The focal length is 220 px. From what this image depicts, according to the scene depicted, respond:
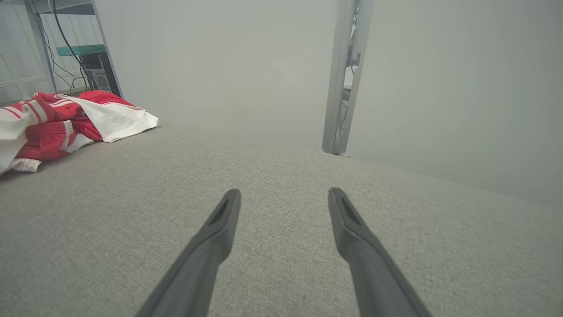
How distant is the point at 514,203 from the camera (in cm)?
25.2

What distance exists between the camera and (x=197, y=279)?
62 millimetres

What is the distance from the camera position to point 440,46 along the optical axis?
0.435 metres

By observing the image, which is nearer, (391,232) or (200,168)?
(391,232)

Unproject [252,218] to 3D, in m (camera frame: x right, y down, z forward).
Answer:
(-0.027, 0.041, 0.204)

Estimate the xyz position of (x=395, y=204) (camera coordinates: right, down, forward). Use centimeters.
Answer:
(12.4, 3.2, 23.2)

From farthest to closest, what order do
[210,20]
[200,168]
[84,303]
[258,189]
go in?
[210,20], [200,168], [258,189], [84,303]

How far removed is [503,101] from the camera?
422 millimetres

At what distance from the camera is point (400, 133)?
1.797 ft

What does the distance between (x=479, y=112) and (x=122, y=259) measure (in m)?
0.654

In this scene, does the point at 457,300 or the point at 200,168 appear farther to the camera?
the point at 200,168

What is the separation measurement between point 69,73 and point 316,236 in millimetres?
2354

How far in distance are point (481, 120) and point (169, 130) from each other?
67.0 cm

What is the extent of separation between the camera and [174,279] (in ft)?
0.197

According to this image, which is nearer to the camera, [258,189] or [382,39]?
[258,189]

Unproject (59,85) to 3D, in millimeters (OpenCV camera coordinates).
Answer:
(-1754, -713, 1623)

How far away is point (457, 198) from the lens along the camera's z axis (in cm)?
25.4

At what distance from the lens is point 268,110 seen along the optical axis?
0.682m

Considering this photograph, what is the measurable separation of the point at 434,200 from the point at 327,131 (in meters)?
0.417

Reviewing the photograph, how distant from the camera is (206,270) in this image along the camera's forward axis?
0.222ft

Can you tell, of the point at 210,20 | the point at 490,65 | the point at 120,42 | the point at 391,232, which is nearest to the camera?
the point at 391,232

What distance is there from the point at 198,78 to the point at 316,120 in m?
0.452

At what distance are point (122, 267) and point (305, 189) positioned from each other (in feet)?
0.602
